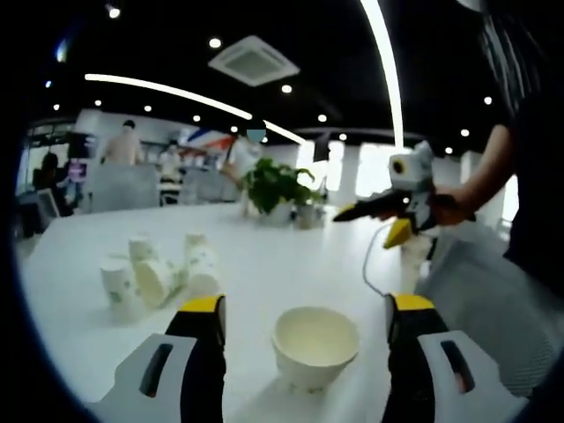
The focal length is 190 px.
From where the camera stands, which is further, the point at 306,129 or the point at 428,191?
the point at 306,129

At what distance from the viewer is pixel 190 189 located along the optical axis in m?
2.096

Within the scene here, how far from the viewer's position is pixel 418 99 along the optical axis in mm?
2432

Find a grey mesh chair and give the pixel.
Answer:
[480, 294]

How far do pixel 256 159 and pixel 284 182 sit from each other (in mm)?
943

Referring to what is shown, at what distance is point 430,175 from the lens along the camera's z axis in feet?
0.810

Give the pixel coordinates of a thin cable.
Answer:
(365,266)

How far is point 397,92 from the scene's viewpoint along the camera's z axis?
203.0 centimetres

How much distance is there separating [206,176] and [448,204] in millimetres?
2820

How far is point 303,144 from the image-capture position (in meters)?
5.837

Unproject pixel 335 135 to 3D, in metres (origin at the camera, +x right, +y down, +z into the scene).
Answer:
(1.049, -2.482, 5.276)

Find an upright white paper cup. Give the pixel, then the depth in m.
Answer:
(315, 345), 0.120 m

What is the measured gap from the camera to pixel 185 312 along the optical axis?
7.6 centimetres

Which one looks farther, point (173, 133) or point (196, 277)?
point (173, 133)

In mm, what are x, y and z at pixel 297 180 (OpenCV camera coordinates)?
(-15, -164, 827)

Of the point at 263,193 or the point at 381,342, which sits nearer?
the point at 381,342

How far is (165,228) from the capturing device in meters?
0.556

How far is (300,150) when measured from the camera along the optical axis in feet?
19.199

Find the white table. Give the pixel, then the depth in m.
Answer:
(264, 265), 0.429 m

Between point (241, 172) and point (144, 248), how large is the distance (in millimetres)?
1352

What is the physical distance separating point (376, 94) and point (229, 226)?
3.561m
